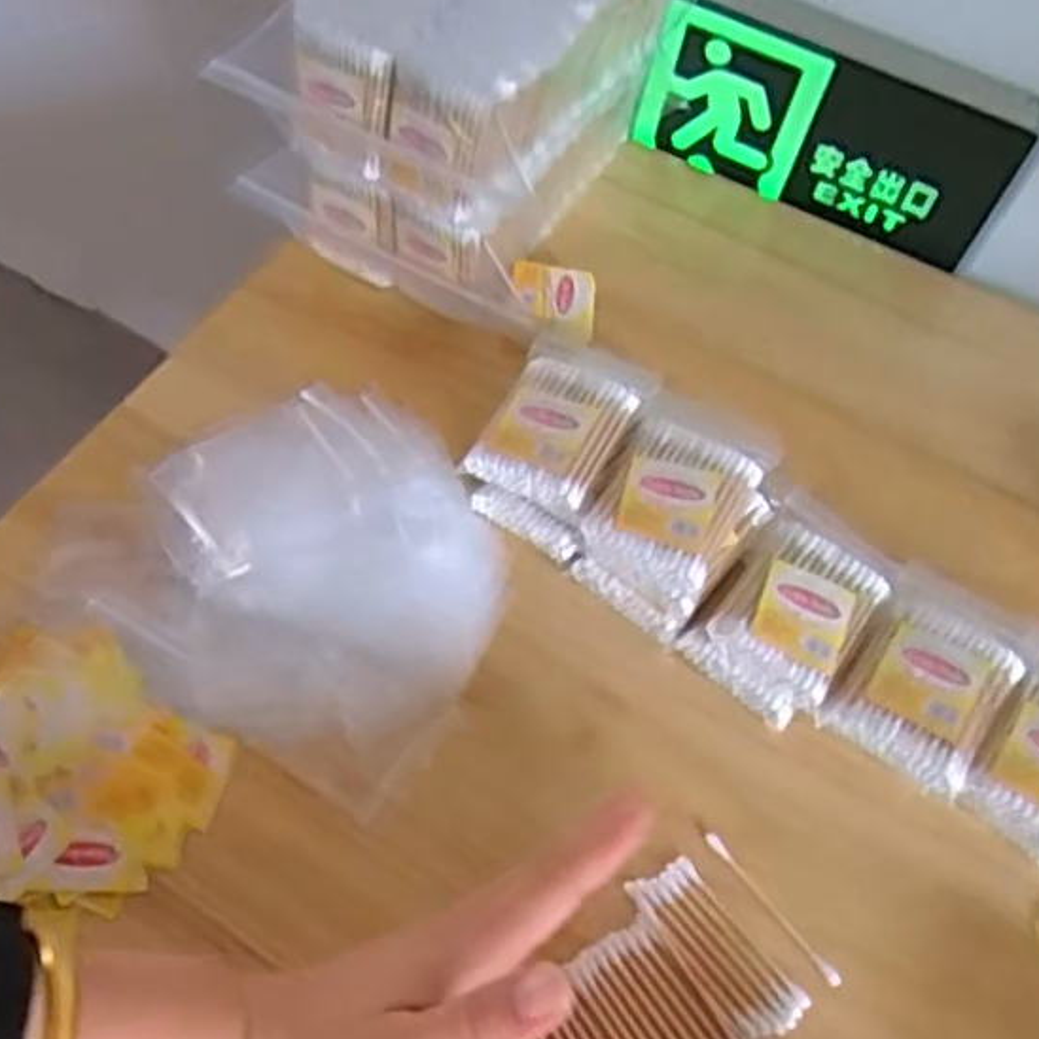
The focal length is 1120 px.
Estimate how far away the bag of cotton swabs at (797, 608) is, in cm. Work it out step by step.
Endpoints: (848, 529), (732, 696)
True size ≈ 9.2 cm
Apparent size = sqrt((848 - 732)^2 + (696 - 529)^2) = 203 px
Depth = focal length * true size / apparent size = 1120 * 9.2 / 203 = 50.8 cm
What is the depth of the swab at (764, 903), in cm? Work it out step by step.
Endpoints: (697, 825), (839, 986)
True size ≈ 8.6 cm
Apparent size = sqrt((839 - 697)^2 + (986 - 825)^2) = 215 px
Depth = focal length * true size / apparent size = 1120 * 8.6 / 215 = 44.8 cm
